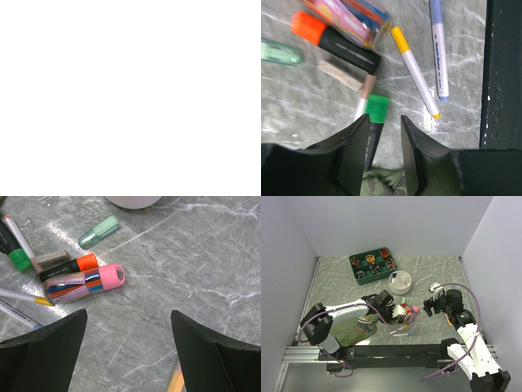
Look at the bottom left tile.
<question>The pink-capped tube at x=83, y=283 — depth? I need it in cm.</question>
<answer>Roughly 26.4 cm.</answer>
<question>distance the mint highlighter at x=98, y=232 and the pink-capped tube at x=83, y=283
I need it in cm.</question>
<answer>Around 10.6 cm.</answer>
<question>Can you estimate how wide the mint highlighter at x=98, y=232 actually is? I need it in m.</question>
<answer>roughly 0.026 m</answer>
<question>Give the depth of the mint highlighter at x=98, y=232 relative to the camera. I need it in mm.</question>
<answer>Maybe 301 mm.</answer>
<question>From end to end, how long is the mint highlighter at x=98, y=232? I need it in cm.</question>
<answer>About 8.5 cm, I think.</answer>
